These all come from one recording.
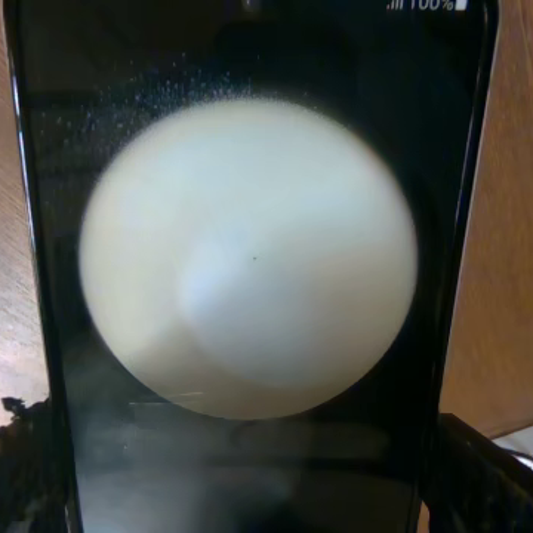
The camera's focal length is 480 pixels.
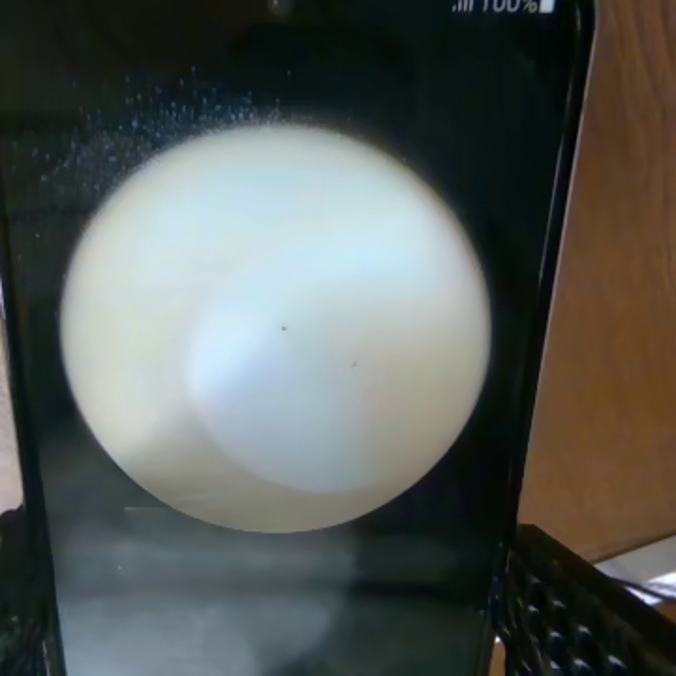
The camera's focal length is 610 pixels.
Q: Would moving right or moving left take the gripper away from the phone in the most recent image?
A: Left
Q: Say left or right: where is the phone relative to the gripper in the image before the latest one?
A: Right
